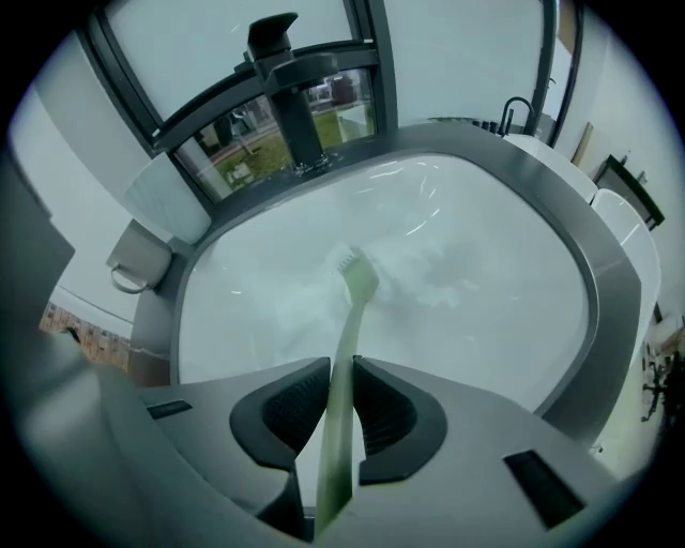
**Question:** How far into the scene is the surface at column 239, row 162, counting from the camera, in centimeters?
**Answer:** 63.4 centimeters

